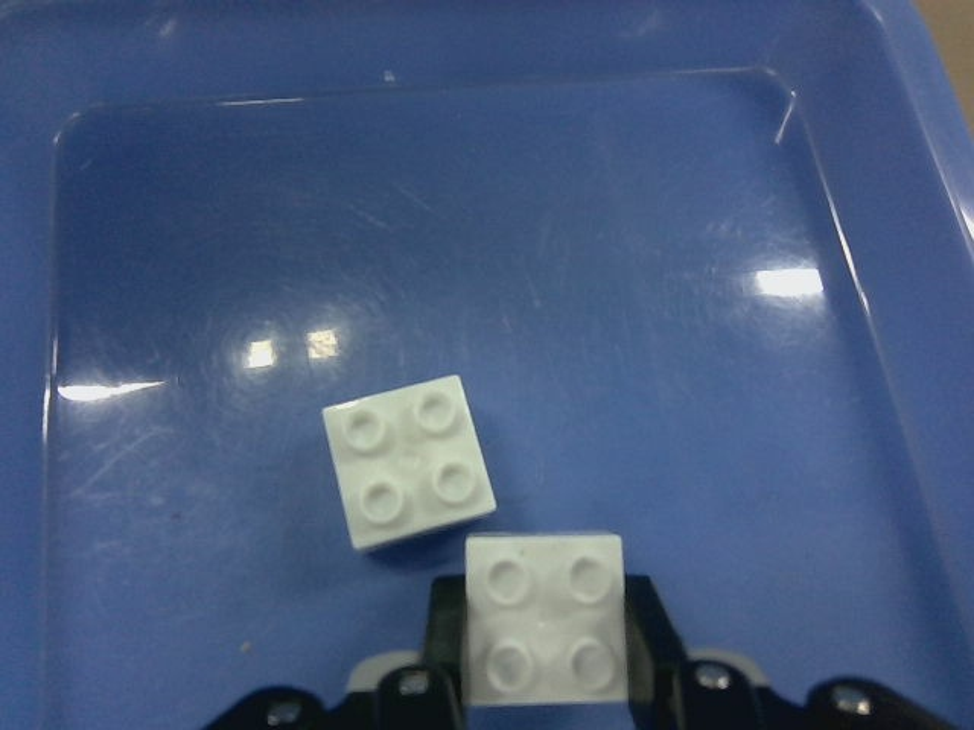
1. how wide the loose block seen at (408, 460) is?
0.032 metres.
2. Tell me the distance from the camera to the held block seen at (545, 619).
0.141 metres.
